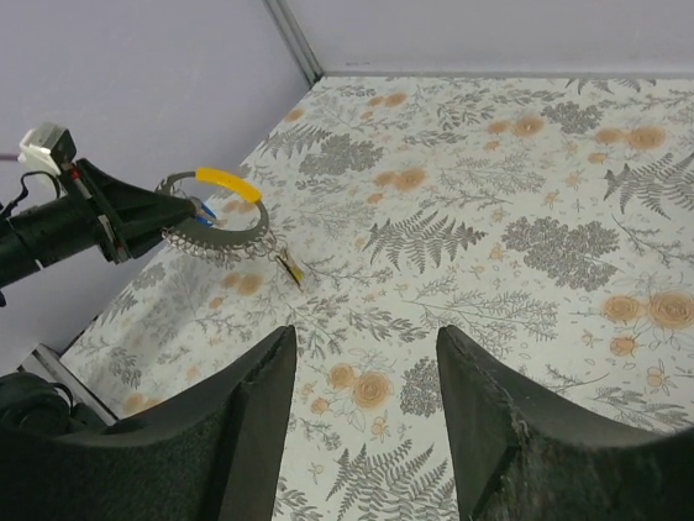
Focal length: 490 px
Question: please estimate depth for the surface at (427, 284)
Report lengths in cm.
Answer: about 54.4 cm

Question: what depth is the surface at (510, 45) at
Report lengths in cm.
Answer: about 72.7 cm

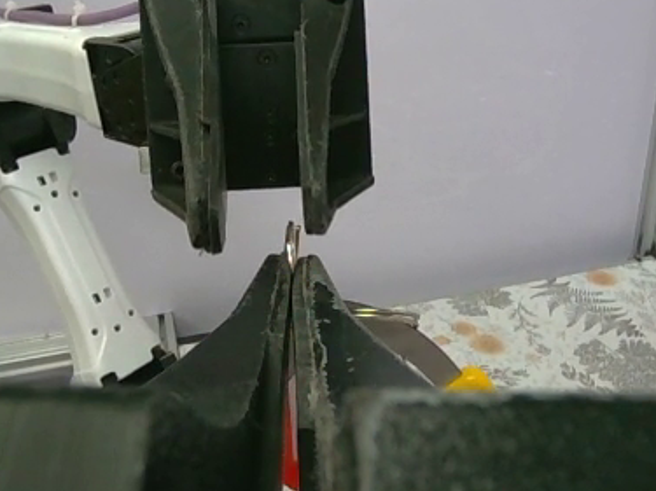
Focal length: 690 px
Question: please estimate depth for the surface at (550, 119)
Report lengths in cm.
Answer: about 93.9 cm

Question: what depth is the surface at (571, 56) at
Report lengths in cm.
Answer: about 90.3 cm

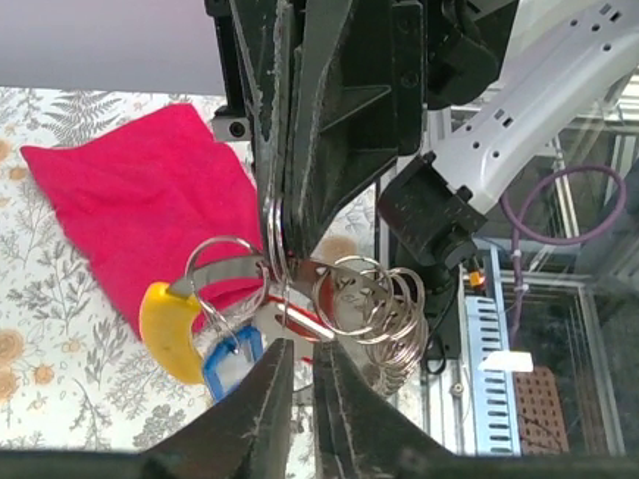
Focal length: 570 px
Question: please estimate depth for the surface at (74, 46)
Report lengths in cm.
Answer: about 78.4 cm

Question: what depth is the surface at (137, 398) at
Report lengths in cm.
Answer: about 52.6 cm

